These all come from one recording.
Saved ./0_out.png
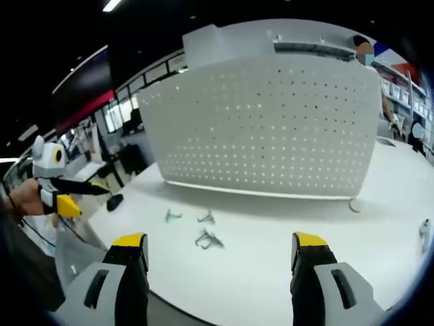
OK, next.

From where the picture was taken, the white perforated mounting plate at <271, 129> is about 31cm away.
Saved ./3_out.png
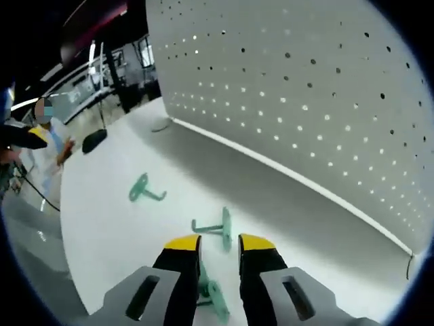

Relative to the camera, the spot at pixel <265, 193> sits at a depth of 17cm.
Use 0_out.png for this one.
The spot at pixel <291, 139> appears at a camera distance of 30cm.
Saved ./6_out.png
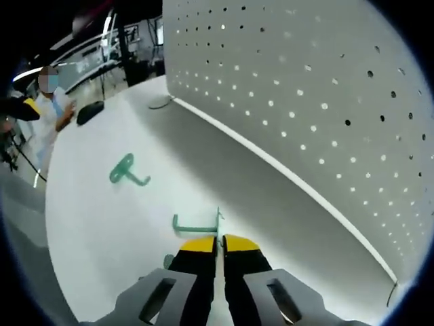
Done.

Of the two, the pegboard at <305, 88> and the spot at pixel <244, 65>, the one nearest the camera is the pegboard at <305, 88>.
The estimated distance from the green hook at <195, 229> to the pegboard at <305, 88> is 17cm.
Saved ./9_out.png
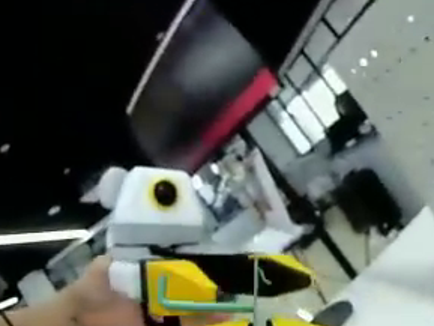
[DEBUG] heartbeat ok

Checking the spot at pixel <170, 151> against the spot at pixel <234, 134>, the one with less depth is the spot at pixel <234, 134>.
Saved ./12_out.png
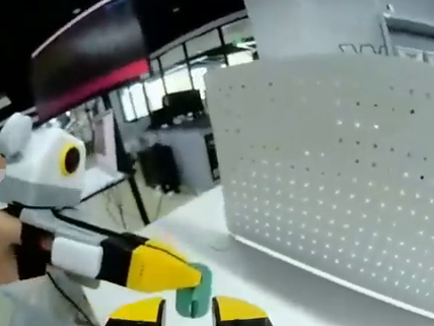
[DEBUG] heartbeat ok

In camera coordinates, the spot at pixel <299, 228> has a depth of 35cm.
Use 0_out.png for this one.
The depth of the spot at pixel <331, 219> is 27cm.
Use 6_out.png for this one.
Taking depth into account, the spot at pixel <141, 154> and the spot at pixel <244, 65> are 17cm apart.
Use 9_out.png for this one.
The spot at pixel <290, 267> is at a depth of 20cm.
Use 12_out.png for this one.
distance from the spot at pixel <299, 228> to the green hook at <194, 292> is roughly 28cm
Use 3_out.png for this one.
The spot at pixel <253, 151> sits 21cm from the camera.
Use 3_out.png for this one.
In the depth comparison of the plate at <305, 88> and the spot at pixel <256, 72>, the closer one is the plate at <305, 88>.
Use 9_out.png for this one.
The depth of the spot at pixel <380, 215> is 238cm.
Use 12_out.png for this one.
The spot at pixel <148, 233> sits 56cm from the camera.
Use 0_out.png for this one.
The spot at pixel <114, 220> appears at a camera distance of 40cm.
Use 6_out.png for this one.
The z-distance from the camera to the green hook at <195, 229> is 13cm.
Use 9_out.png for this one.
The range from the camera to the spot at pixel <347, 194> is 262cm.
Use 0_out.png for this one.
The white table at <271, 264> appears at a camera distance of 23cm.
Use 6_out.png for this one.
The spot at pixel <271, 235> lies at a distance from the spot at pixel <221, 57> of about 21cm.
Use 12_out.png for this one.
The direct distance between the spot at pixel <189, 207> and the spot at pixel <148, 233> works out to 16cm.
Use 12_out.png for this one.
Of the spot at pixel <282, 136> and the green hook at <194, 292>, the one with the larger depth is the spot at pixel <282, 136>.
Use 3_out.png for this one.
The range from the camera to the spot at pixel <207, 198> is 18cm.
